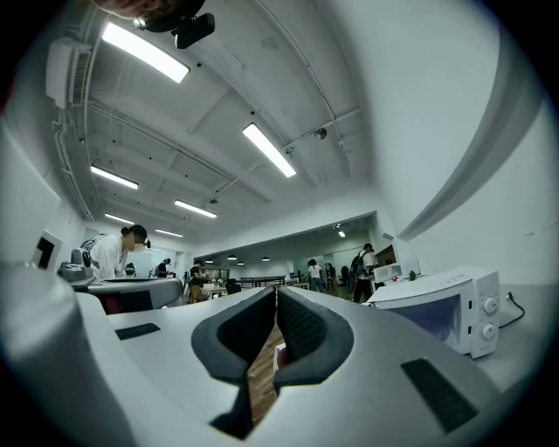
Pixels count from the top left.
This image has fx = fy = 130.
Seen from the camera, pixel <312, 114> lies at a depth of 172 centimetres.
Seen from the camera, of pixel <329, 150> and pixel <378, 169> the further one is pixel <329, 150>.
Of pixel <272, 100> and pixel <246, 237>, the more remote from the camera is pixel <246, 237>.
Along the camera's viewing axis, pixel <195, 209> is 309 centimetres out.
Pixel <272, 100> and pixel <195, 209> sit about 297 centimetres from each other.
From where the picture was taken, pixel <334, 144> is about 217 centimetres away.
